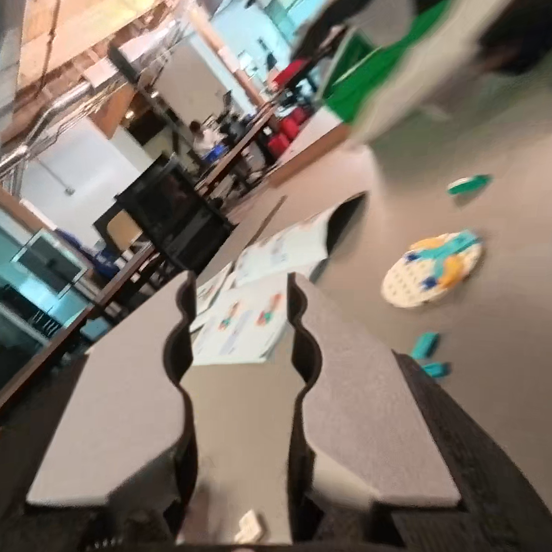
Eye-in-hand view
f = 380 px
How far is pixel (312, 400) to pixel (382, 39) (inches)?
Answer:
10.3 in
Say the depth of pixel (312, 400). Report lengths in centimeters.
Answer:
8.0 cm
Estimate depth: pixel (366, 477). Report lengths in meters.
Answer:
0.064 m
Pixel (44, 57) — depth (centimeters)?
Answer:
499.8 cm
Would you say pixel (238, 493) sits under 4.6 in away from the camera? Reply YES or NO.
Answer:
NO
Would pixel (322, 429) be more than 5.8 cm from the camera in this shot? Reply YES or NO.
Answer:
YES
